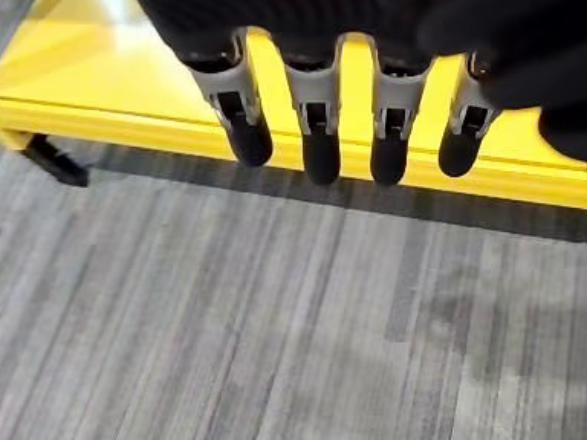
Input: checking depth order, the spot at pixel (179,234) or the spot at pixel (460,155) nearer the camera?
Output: spot at pixel (460,155)
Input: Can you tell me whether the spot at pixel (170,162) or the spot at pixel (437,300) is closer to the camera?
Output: spot at pixel (437,300)
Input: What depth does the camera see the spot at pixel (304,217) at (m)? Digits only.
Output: 0.730
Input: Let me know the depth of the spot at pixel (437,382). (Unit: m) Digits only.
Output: 0.575
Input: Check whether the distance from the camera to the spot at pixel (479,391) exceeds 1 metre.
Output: no
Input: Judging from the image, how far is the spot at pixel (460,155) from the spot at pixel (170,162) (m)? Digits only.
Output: 0.740
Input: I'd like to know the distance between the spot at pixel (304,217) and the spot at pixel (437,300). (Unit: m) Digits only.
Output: 0.236
